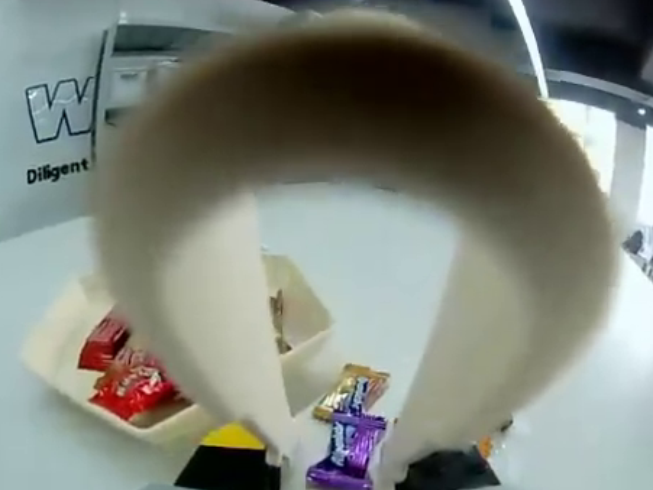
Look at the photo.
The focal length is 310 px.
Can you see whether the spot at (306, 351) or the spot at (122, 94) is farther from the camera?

the spot at (122, 94)

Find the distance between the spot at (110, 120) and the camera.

161.6 centimeters

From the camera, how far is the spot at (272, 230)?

46.4 centimeters

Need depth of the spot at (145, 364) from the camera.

12.1 centimeters

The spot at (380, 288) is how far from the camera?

28.9 centimeters

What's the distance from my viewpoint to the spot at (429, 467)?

6.0 centimeters

